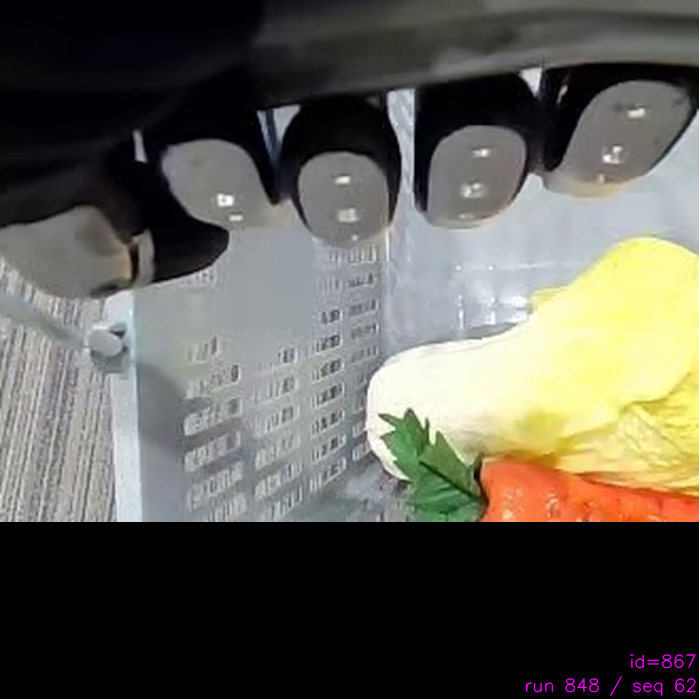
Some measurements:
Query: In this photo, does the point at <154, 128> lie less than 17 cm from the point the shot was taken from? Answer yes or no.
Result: Yes.
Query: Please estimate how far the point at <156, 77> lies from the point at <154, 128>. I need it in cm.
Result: 1.7 cm
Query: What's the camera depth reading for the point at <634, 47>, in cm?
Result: About 6.3 cm.
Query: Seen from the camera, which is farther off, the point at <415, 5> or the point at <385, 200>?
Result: My answer is the point at <385, 200>.
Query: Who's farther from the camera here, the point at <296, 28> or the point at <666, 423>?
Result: The point at <666, 423>, it's more distant.
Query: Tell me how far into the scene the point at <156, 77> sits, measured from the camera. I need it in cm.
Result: Estimated at 6.2 cm.
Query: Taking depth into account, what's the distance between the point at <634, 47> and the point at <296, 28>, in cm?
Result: About 3.3 cm apart.
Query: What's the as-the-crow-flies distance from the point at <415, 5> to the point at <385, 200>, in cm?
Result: Roughly 2.9 cm in a straight line.
